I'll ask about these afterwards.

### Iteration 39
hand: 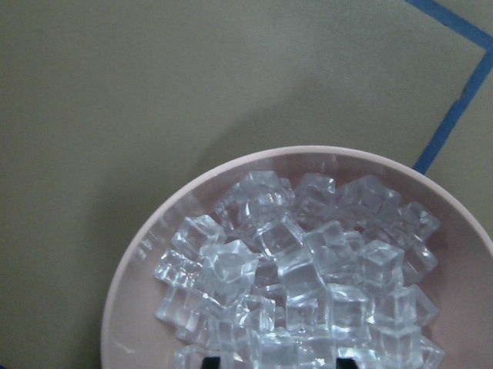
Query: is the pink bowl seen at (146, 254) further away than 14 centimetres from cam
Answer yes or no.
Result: yes

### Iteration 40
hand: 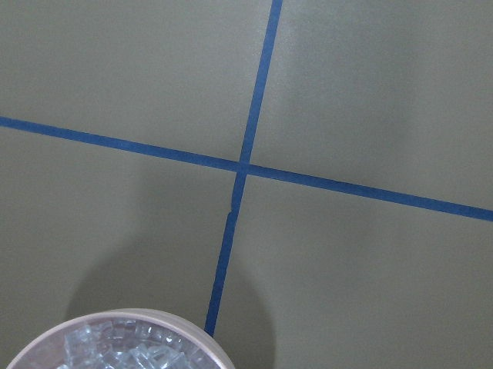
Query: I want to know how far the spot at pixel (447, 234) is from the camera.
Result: roughly 33.2 centimetres
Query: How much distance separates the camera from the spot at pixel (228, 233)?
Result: roughly 34.4 centimetres
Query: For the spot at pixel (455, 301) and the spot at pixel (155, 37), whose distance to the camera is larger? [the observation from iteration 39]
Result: the spot at pixel (155, 37)
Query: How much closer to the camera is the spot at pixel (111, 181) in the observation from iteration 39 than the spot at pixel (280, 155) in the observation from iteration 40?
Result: 8.0 centimetres
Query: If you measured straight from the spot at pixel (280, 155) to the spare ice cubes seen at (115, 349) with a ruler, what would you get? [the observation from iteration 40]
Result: roughly 22.1 centimetres
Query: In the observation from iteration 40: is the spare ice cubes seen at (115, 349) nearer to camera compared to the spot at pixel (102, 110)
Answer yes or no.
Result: yes
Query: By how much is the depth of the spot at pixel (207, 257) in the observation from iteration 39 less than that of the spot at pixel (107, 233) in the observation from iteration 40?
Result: 14.2 centimetres
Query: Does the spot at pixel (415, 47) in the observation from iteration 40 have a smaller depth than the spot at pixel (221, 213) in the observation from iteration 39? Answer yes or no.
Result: no
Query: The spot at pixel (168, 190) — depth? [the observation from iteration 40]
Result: roughly 35.0 centimetres
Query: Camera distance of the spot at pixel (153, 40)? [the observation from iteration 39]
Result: roughly 25.8 centimetres
